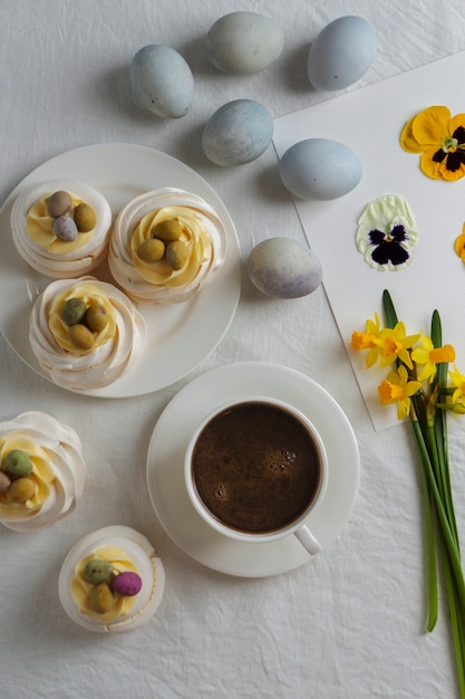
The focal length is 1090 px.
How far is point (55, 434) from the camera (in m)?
0.735
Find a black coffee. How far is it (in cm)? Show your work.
Pixel: (255, 468)
Edges: (228, 409), (283, 526)
Size in the image = sqrt((283 - 228)^2 + (526 - 409)^2) = 129 px
Actual size ≈ 8.4 cm
Distance = focal length * actual size / size in the image = 1090 * 8.4 / 129 = 71.0 cm
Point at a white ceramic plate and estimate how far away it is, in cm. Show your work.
Pixel: (174, 467)
Edges: (172, 538), (328, 393)
Size in the image = sqrt((328 - 172)^2 + (538 - 393)^2) = 213 px
Actual size ≈ 14.5 cm
Distance = focal length * actual size / size in the image = 1090 * 14.5 / 213 = 74.2 cm
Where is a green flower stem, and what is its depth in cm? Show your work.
Pixel: (428, 547)
Edges: (415, 440), (433, 628)
Size in the image = sqrt((433 - 415)^2 + (628 - 440)^2) = 189 px
Actual size ≈ 13.0 cm
Distance = focal length * actual size / size in the image = 1090 * 13.0 / 189 = 75.0 cm
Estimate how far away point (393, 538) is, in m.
0.765
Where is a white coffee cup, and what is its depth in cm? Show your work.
Pixel: (289, 526)
Edges: (215, 408), (310, 554)
Size in the image = sqrt((310 - 215)^2 + (554 - 408)^2) = 174 px
Actual size ≈ 11.1 cm
Distance = focal length * actual size / size in the image = 1090 * 11.1 / 174 = 69.5 cm
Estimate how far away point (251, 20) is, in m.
0.746
